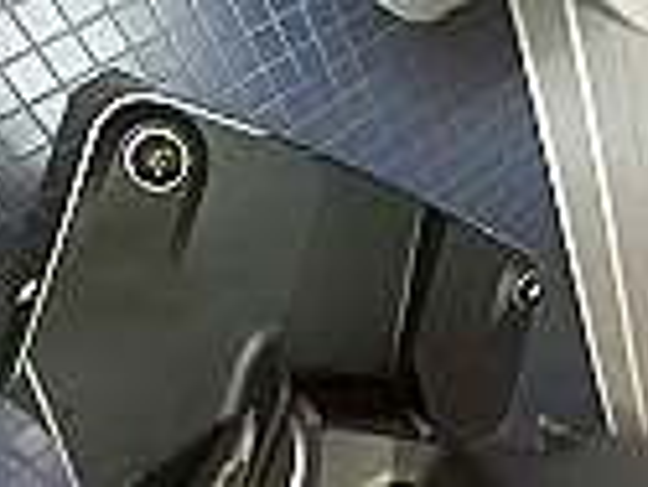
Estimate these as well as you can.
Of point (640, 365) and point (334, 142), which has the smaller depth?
point (334, 142)

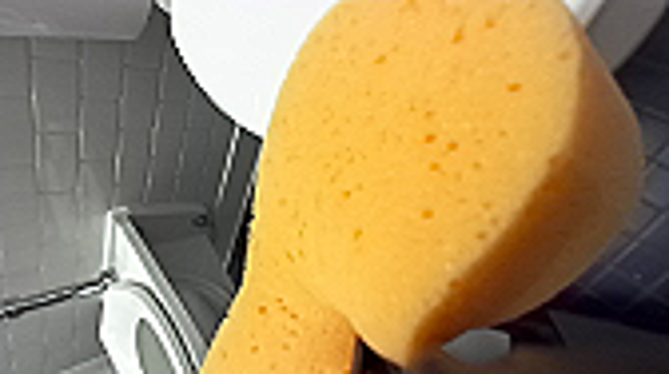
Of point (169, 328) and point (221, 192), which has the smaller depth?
point (169, 328)

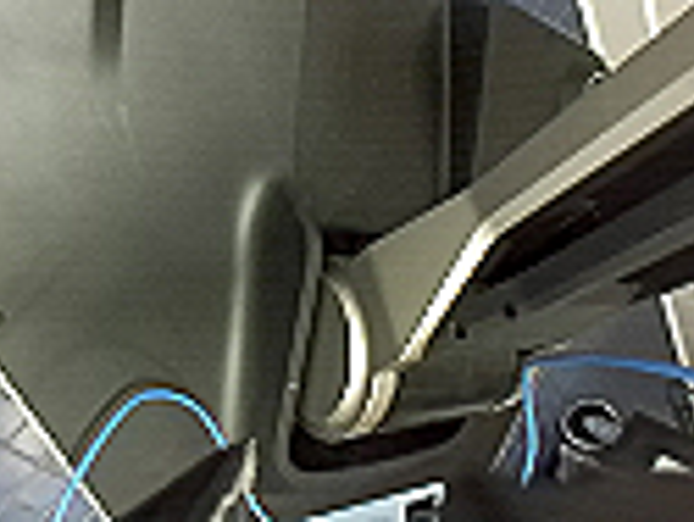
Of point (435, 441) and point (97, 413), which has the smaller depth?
point (97, 413)

